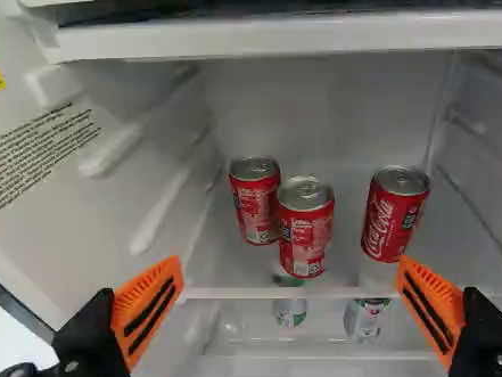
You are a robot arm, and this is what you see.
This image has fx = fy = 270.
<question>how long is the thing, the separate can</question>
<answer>0.111 meters.</answer>
